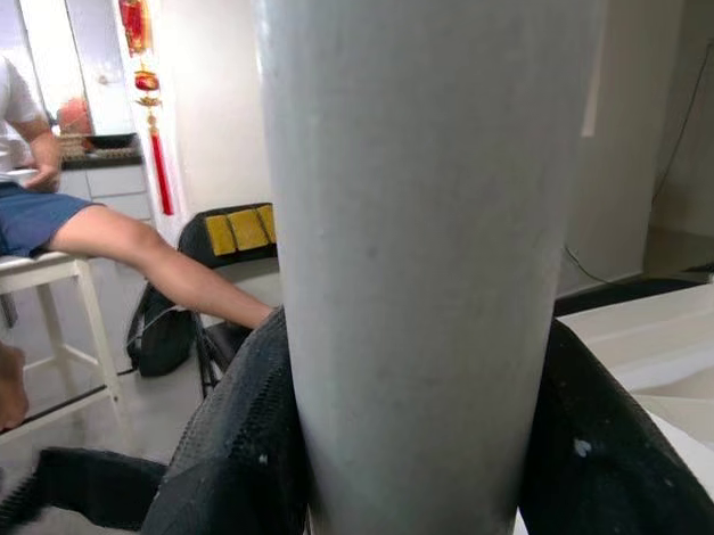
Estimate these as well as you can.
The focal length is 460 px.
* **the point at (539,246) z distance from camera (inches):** 2.1
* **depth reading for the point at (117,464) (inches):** 7.9
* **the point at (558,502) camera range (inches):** 2.4
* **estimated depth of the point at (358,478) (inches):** 2.4
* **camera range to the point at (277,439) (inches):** 2.3
